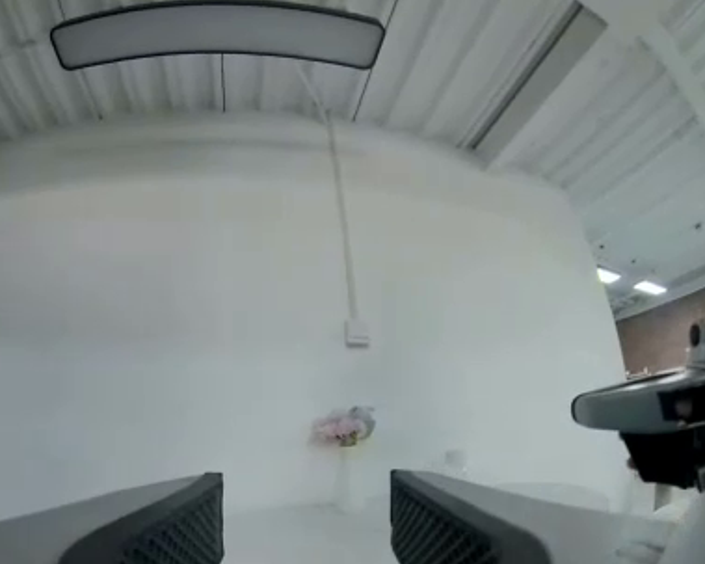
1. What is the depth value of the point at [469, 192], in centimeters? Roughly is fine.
Roughly 167 centimeters
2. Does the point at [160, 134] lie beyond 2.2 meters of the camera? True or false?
False
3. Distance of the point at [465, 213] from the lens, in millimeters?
Roughly 1567 millimeters
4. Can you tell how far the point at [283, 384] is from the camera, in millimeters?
Roughly 870 millimeters
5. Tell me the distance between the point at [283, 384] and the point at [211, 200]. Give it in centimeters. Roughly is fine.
Roughly 84 centimeters
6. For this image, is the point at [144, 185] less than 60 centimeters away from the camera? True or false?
False
